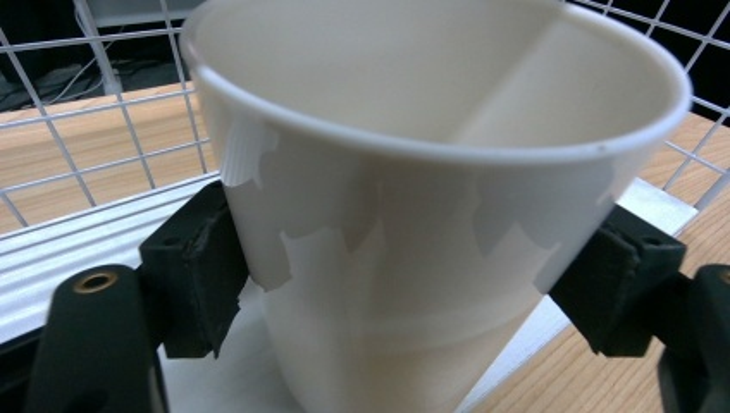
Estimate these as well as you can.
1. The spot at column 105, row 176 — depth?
20.4 centimetres, roughly.
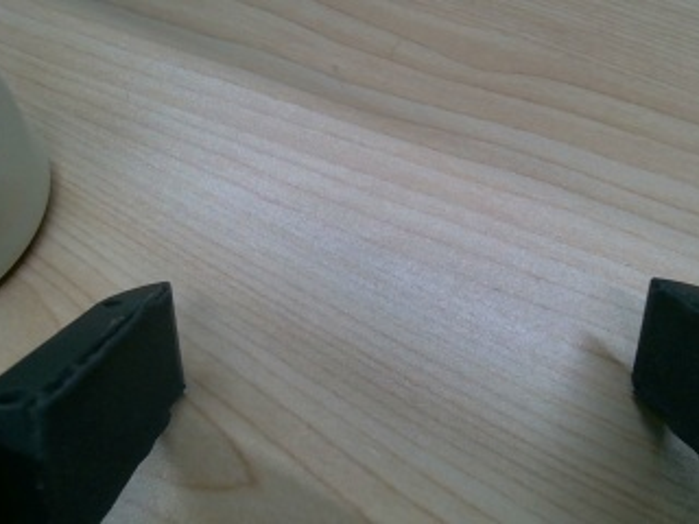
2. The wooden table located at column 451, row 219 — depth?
11.5 centimetres, roughly.
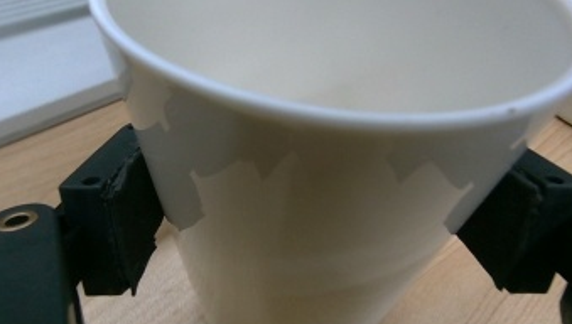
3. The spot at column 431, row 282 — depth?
14.1 centimetres, roughly.
